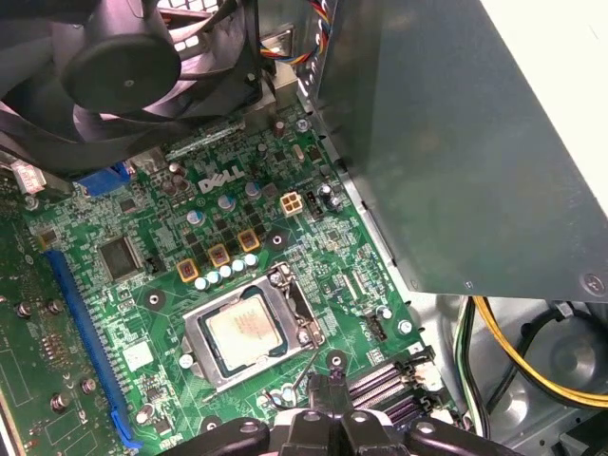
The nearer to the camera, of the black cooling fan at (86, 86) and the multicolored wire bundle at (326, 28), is the black cooling fan.
